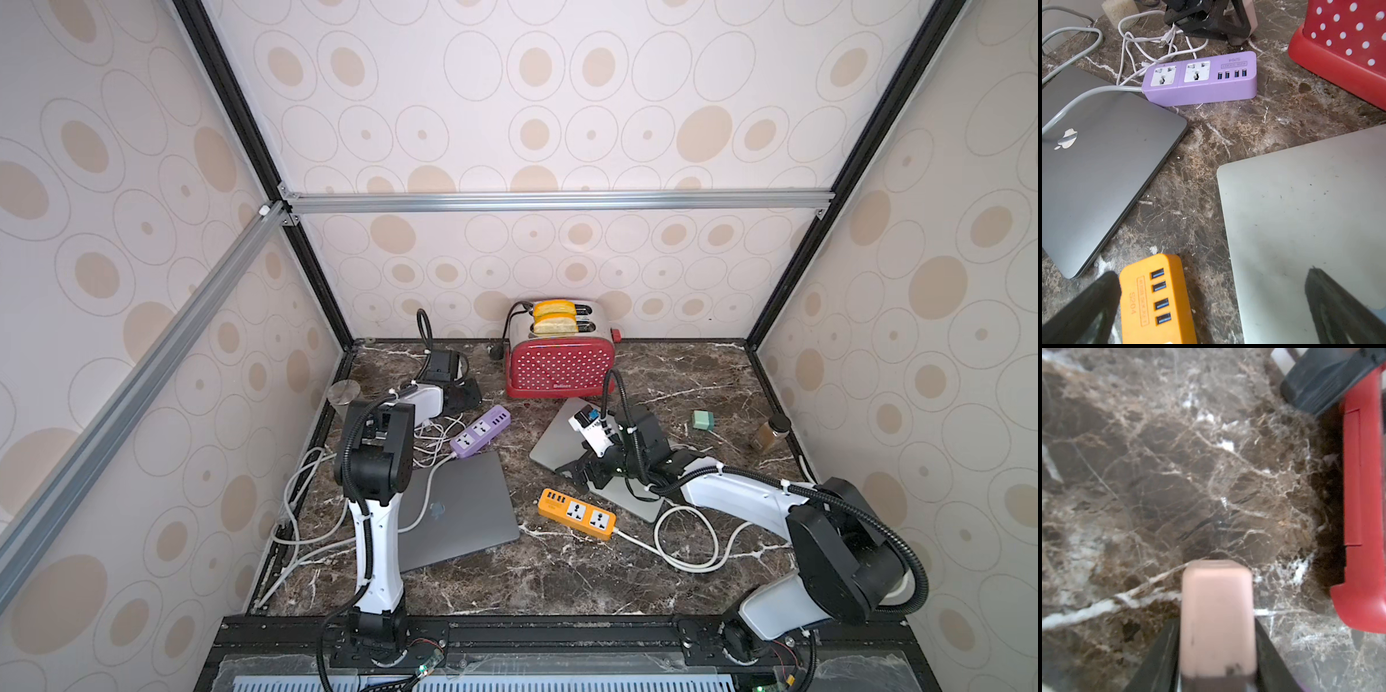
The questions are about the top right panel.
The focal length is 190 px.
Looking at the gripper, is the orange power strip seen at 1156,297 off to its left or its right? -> left
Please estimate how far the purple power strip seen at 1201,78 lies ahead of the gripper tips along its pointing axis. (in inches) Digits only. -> 8.4
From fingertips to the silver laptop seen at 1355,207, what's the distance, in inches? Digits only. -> 5.9
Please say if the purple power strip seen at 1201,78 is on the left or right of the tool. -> left
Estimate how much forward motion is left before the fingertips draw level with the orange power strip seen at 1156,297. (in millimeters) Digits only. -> 36
